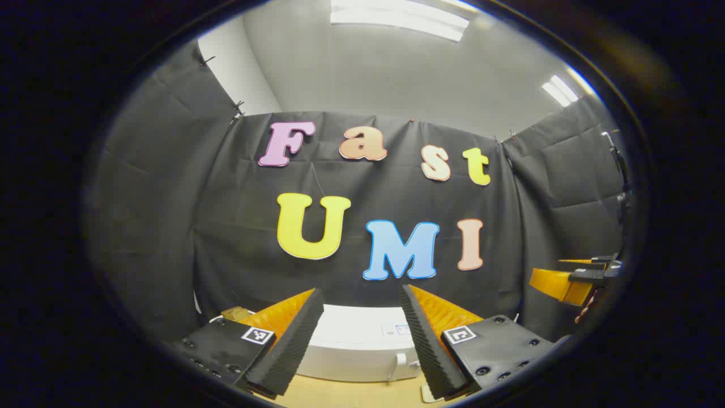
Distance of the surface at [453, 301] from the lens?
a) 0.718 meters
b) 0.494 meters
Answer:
a
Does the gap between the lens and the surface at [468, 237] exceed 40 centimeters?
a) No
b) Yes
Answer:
b
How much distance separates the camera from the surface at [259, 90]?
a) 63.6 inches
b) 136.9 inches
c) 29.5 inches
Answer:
a
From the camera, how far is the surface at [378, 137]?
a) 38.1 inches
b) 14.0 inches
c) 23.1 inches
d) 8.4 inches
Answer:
a
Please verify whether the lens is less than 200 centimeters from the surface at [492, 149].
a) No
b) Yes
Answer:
b
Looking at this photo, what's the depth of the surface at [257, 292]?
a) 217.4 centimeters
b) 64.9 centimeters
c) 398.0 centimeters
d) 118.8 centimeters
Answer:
b
